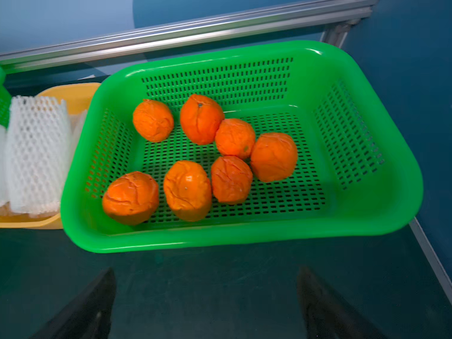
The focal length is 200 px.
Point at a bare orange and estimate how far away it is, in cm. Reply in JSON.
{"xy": [275, 154], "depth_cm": 25.9}
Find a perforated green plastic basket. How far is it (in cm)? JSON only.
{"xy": [295, 87], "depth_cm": 33.0}
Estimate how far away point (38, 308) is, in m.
0.27
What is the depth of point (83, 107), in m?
0.41
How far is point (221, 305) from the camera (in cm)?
24.8
